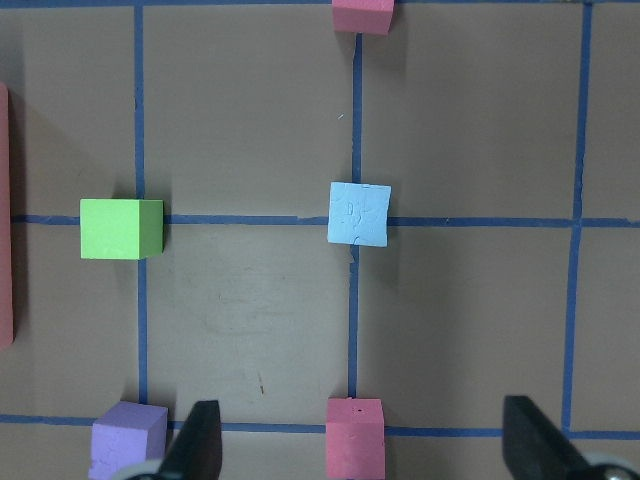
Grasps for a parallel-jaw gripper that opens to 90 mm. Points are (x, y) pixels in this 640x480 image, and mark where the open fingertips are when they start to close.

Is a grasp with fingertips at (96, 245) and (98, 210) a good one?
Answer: No

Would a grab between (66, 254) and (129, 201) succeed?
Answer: No

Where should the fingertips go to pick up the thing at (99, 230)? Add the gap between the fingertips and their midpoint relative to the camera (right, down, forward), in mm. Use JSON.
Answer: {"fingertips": [[118, 263], [136, 192]], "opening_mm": 79, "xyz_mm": [-207, -14, 493]}

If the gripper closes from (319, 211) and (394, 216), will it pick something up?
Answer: Yes

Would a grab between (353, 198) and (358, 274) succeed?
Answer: No

